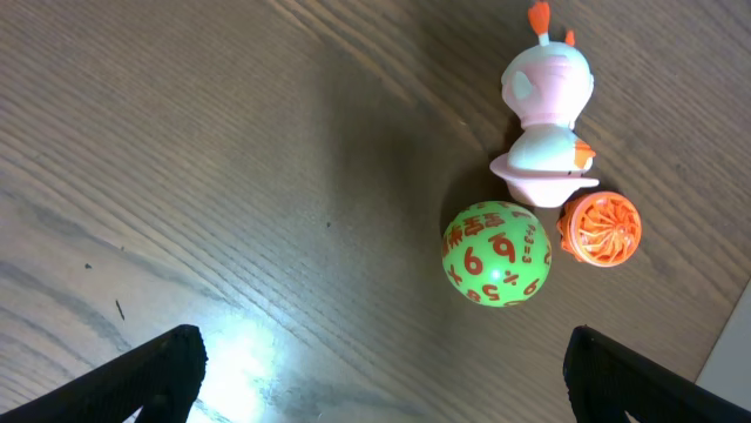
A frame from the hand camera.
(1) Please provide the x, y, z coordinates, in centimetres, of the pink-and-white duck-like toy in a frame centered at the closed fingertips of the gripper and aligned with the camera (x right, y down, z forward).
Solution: [10.5, -11.5, 13.9]
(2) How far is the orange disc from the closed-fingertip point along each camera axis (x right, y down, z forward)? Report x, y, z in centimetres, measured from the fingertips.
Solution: [15.4, -2.7, 16.5]
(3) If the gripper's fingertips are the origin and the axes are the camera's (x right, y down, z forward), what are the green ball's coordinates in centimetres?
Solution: [6.7, -1.7, 11.6]
